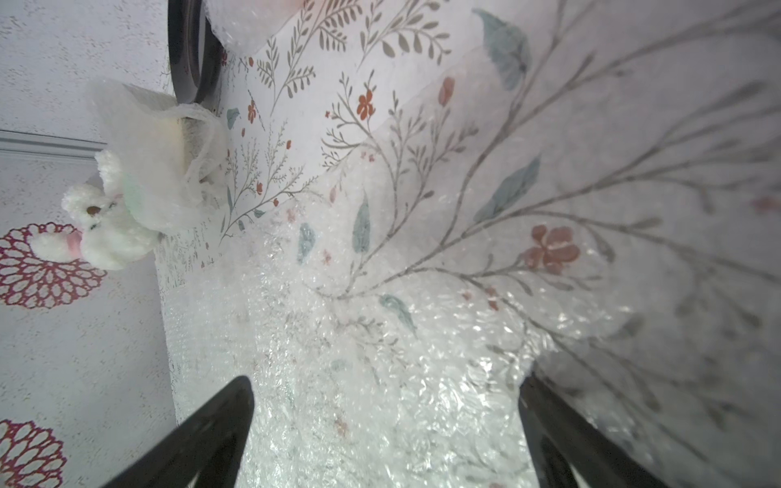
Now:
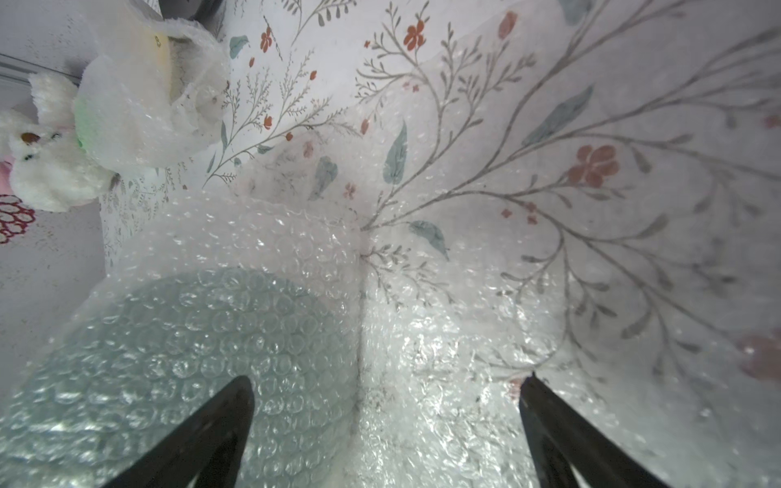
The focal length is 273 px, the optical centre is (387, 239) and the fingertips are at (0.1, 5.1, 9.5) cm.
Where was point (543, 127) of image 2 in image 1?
[493, 203]
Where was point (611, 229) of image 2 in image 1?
[579, 326]
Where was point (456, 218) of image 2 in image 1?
[419, 296]
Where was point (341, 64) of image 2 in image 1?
[309, 133]
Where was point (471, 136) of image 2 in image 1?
[425, 209]
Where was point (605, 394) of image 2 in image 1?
out of view
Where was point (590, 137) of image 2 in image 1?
[543, 215]
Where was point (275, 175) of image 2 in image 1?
[268, 238]
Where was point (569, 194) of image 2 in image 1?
[528, 280]
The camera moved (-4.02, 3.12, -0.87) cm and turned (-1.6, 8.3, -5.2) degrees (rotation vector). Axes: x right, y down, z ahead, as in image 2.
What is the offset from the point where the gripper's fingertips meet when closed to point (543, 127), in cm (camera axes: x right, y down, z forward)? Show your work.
In image 1: (493, 203)
Lens distortion: small
Corrected for the turn = (493, 203) rotated by (1.6, -8.3, 5.2) degrees = (453, 205)
Shift in x = 453 - 543 = -90 px
Pixels from centre = 453 - 387 = 66 px
Depth = (focal length * move right - pixels from centre * move ahead) / shift = (273 * (-4.02) - 66 * (-0.87)) / (-90) = (-1097.46 - (-57.42)) / (-90) = -1040.04 / (-90) = 11.6 cm
Right of the camera ~ 6.7 cm
Down from the camera ~ -4.4 cm
Offset = (right, down, depth) - fingertips = (6.7, -4.4, 11.6) - (0.1, 5.1, 9.5) = (6.6, -9.5, 2.1) cm
If I closed now, would that point be between the fingertips? no
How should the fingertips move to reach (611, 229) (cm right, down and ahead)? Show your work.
In image 1: (579, 326)
Lens distortion: small
Corrected for the turn = (579, 326) rotated by (1.6, -8.3, 5.2) degrees = (516, 325)
Shift in y = 325 - 229 = 96 px
Pixels from centre = 325 - 239 = 86 px
Depth = (focal length * move down - pixels from centre * move ahead) / shift = (273 * 3.12 - 86 * (-0.87)) / 96 = (851.76 - (-74.82)) / 96 = 926.58 / 96 = 9.7 cm
Right of the camera = (x - centre x) * depth / focal length = (611 - 387) * 9.7 / 273 = 8.0 cm
Down from the camera = (y - centre y) * depth / focal length = (229 - 239) * 9.7 / 273 = -0.4 cm
Offset = (right, down, depth) - fingertips = (8.0, -0.4, 9.7) - (0.1, 5.1, 9.5) = (7.9, -5.5, 0.2) cm
If I closed now, would that point be between the fingertips? no
